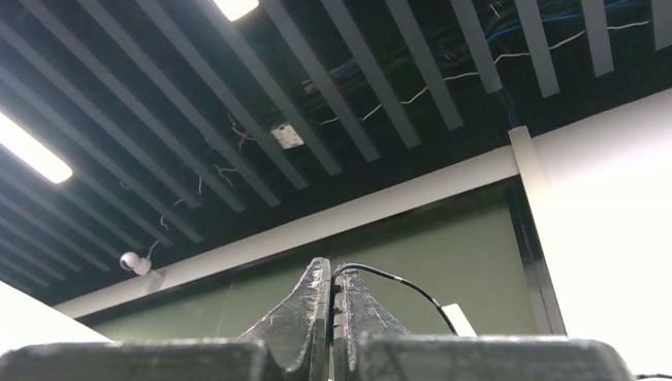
From the camera's viewpoint, the farther of point x=132, y=167 and point x=26, y=72 is point x=132, y=167.
The camera is separated from point x=353, y=106 by 1.33 m.
Measured point to point, point x=121, y=164 and point x=166, y=232 are 0.33 m apart.
Depth-wise, of point x=166, y=232 and point x=642, y=11, the nearer is point x=642, y=11.
The vector from point x=642, y=11 to point x=132, y=167 has a length of 1.56 m.
Point x=121, y=164 sits 1.52 m from the camera.
The camera's distance to point x=621, y=41 comes out to 1.18 m.
